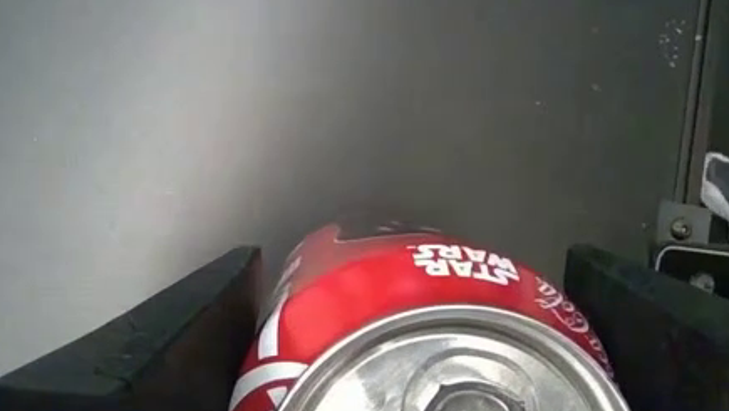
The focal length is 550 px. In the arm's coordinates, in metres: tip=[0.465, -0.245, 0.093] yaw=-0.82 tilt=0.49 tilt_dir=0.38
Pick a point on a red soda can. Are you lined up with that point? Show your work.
Red soda can: pixel (411, 294)
Where the gripper would land: (415, 274)
Offset right in the image ≈ -0.011 m
Offset up in the image ≈ 0.000 m
Image right, in the arm's axes = (cos(yaw), sin(yaw)) = (cos(-0.82), sin(-0.82)) = (0.682, -0.731)
Image up, in the arm's axes = (-sin(yaw), cos(yaw)) = (0.731, 0.682)
Move = offset right * image right + offset up * image up = -0.011 * (0.682, -0.731) + 0.000 * (0.731, 0.682) = (-0.008, 0.008) m
New position = tip + move = (0.465, -0.245) + (-0.008, 0.008) = (0.457, -0.237) m
Length of the move = sqrt((-0.008)^2 + 0.008^2) = 0.011 m
Lined up (within 0.02 m)? 0.011 < 0.02, so yes
